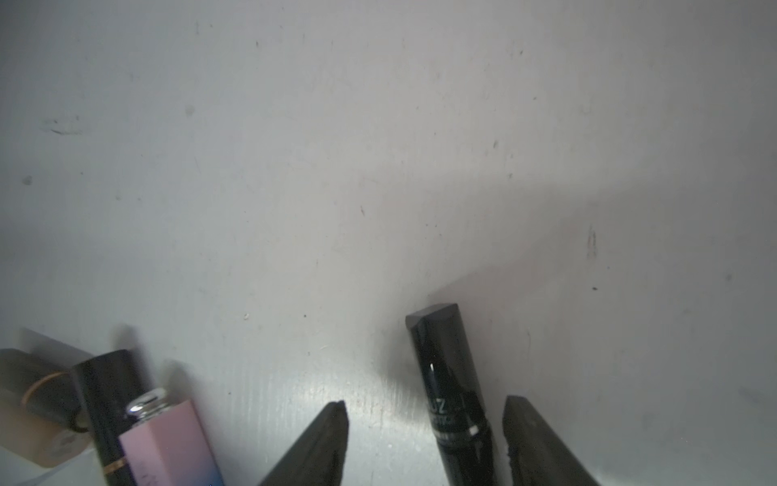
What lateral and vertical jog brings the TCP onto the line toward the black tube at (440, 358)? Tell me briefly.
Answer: Shift 10 millimeters right and 18 millimeters up.
